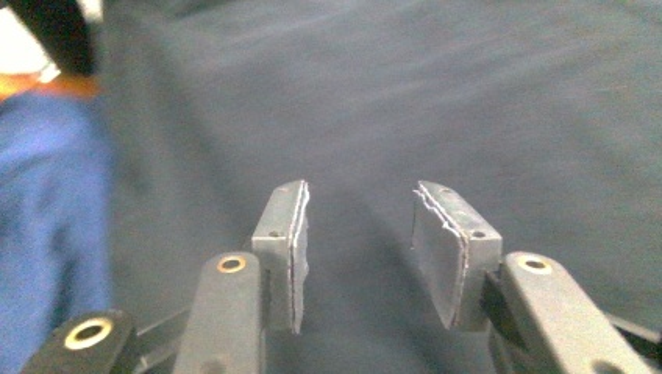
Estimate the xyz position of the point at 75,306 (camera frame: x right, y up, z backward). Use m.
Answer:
(-0.136, -0.064, -0.180)

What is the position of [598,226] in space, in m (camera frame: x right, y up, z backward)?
(0.132, -0.019, -0.165)

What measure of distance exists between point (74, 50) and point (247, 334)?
1.506 feet

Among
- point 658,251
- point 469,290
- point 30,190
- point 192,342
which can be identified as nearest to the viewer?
point 192,342

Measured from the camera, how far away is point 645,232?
15.9cm

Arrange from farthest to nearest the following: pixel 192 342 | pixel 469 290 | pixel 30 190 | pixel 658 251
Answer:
1. pixel 30 190
2. pixel 658 251
3. pixel 469 290
4. pixel 192 342

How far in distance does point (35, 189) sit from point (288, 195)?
0.182 meters

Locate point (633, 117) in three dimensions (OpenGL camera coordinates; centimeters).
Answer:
(16.5, 3.8, -18.3)

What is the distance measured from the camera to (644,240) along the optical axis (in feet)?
0.516

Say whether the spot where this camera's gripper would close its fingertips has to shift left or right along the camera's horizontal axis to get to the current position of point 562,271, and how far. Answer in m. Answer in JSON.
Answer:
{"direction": "right", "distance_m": 0.036}

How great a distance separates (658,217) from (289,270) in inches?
7.35

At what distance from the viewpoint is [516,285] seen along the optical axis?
0.062 metres

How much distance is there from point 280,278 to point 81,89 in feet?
1.185

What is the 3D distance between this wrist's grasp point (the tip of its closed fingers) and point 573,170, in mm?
140

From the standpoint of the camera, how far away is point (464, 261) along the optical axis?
0.073 meters

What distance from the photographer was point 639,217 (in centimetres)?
16.2

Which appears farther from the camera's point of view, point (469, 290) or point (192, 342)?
point (469, 290)

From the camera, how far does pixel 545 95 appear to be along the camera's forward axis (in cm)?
20.0

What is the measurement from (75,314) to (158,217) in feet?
0.211

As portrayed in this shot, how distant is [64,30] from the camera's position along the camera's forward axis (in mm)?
359

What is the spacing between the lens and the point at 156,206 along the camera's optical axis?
0.210 m

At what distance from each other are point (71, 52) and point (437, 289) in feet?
1.524

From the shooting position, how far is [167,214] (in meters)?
0.208

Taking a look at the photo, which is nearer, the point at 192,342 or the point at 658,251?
the point at 192,342

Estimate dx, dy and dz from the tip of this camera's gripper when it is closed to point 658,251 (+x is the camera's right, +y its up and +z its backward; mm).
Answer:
(141, -21, -42)

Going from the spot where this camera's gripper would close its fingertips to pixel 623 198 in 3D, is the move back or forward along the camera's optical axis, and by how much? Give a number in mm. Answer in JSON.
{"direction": "forward", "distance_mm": 55}

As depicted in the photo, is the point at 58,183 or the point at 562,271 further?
the point at 58,183
